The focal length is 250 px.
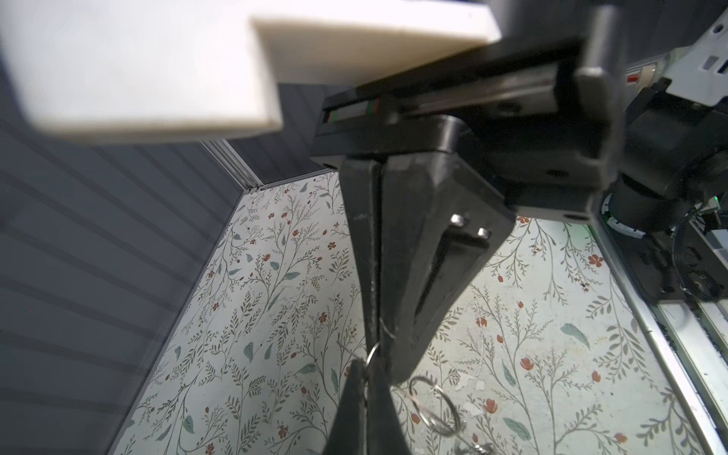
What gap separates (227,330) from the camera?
0.46 meters

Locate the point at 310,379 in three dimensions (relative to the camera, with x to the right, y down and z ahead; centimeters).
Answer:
(-7.4, 19.4, 35.0)

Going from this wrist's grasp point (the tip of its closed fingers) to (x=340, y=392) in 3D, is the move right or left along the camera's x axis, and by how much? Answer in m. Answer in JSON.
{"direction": "left", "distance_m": 0.030}

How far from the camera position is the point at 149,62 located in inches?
1.32

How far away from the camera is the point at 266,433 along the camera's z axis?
1.083 feet

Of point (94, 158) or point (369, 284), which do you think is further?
point (94, 158)

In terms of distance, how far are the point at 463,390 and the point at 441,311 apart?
9.15 inches

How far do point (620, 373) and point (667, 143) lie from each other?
0.20 meters

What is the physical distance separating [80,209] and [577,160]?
25.52 inches

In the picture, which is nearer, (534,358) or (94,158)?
(534,358)

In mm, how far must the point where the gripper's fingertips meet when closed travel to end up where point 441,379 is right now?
246

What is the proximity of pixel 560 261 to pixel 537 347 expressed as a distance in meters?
0.11

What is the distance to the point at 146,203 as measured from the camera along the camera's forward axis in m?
0.53

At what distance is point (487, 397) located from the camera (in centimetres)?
26.9

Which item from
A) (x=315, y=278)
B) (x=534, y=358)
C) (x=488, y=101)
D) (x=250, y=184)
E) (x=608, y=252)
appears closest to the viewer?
(x=488, y=101)

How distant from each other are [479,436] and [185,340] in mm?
502

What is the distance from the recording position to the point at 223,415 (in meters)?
0.37

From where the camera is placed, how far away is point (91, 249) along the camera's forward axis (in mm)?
438

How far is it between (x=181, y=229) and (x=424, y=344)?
654mm

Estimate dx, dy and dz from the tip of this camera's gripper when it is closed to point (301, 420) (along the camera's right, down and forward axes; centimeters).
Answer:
(-7.9, 17.8, 23.0)

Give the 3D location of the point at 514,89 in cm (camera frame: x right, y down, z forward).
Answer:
(3.7, -3.1, 6.2)

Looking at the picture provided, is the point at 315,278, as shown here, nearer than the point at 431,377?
No

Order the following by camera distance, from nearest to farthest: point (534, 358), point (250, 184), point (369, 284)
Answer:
1. point (369, 284)
2. point (534, 358)
3. point (250, 184)

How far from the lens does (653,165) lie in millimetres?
224

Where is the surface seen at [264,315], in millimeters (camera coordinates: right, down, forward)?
(-173, 142, 443)

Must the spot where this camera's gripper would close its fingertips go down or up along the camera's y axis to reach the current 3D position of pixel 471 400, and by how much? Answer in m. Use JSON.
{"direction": "down", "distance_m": 0.121}

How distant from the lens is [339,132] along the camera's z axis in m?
0.10
